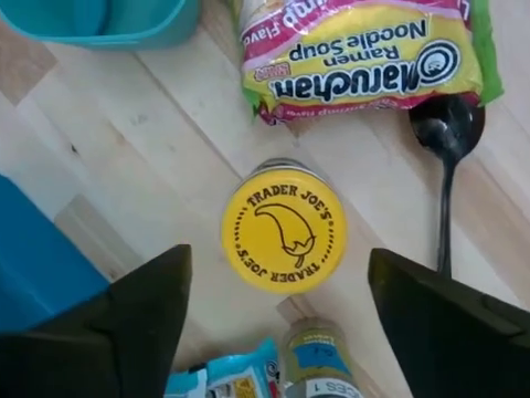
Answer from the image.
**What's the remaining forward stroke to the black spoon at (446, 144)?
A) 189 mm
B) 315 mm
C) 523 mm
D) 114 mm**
D

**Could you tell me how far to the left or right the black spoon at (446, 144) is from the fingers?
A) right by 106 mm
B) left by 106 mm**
A

